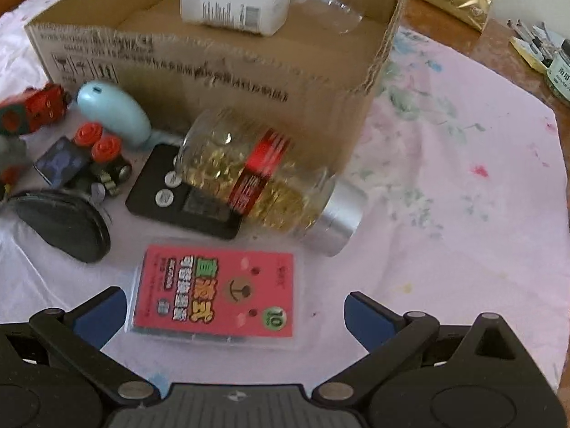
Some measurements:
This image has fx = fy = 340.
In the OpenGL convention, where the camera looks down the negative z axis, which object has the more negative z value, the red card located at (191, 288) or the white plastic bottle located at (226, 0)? the white plastic bottle
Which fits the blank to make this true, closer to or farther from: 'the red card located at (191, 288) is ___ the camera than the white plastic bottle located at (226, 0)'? closer to
